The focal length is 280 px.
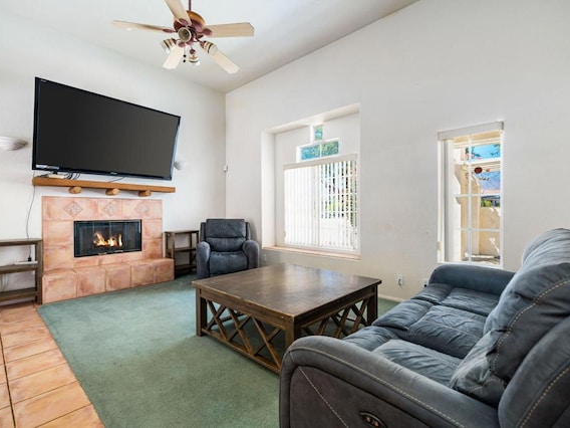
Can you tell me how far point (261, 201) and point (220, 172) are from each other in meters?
1.22

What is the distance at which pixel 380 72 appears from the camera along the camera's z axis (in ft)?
11.8

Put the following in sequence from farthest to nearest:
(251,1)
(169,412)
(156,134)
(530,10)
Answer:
(156,134)
(251,1)
(530,10)
(169,412)

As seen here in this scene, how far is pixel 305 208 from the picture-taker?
16.2 ft

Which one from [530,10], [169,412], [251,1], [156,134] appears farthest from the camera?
[156,134]

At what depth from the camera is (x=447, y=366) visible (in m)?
1.27

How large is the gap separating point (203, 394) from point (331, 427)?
1.06 meters

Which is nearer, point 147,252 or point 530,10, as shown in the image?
point 530,10

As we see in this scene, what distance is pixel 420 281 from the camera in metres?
3.30

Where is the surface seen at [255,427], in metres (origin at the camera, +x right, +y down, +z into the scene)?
(-0.16, 1.12, 1.49)

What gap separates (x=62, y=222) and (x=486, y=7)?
219 inches

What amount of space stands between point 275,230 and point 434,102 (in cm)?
329

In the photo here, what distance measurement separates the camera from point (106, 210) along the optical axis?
13.9 feet

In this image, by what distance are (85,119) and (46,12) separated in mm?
1273

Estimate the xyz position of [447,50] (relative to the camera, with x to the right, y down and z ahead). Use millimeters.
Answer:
(1752, -1765, 3086)

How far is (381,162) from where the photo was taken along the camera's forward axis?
11.8 feet

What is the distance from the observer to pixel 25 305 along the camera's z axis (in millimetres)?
3353

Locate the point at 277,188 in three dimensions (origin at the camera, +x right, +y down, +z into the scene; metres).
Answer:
(-0.14, -0.49, 5.37)

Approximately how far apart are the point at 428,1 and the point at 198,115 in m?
3.93

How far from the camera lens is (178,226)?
5.10 meters

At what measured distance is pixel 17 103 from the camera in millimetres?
3518

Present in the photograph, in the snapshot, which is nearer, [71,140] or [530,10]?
[530,10]

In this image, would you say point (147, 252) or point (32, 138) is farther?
point (147, 252)
